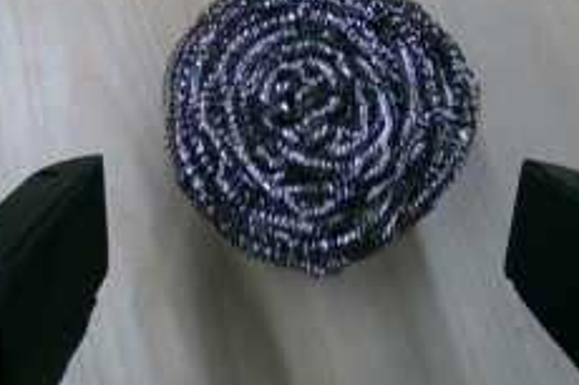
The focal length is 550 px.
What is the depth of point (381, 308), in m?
0.129
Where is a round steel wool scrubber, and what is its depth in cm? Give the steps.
Position in the image: (323, 117)
Endpoints: (208, 8), (418, 218)
Size in pixels = √((418 - 208)² + (218 - 8)²) = 297 px
Real size ≈ 5.3 cm
Depth = focal length · real size / size in pixels = 550 · 5.3 / 297 = 9.8 cm
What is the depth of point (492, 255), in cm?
13.0
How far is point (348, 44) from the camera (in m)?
0.097
